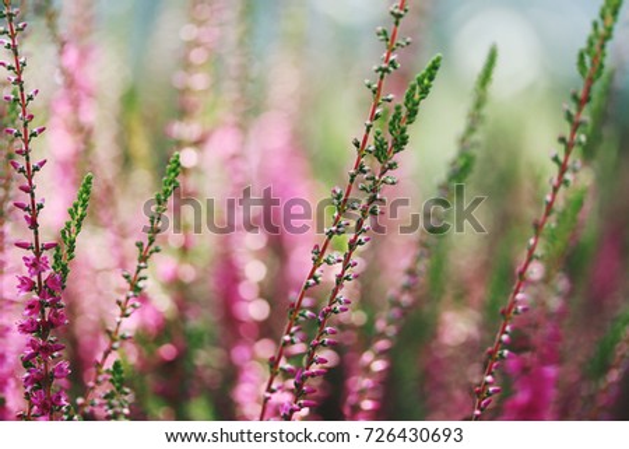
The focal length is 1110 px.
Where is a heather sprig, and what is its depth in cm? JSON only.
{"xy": [417, 265], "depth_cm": 39.2}
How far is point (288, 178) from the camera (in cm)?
55.5
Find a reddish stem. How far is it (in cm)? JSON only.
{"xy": [538, 230], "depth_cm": 32.6}
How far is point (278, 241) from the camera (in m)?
0.543
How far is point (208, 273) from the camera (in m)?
0.488
